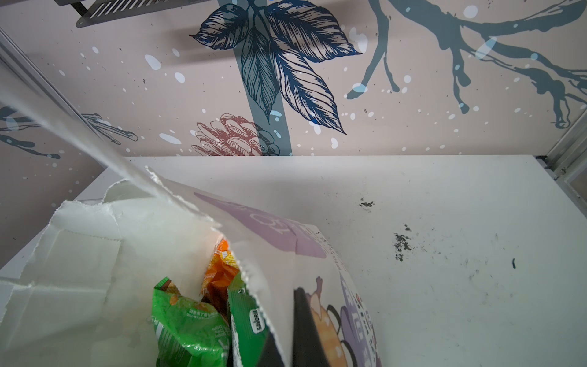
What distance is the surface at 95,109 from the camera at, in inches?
approximately 22.9 inches

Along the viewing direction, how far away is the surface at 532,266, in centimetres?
approximately 29.9 centimetres

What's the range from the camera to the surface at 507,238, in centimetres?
approximately 32.8 centimetres

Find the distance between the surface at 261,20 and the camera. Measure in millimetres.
approximately 377 millimetres

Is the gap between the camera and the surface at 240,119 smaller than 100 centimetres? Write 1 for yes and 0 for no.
1

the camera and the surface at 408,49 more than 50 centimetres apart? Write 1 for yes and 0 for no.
0

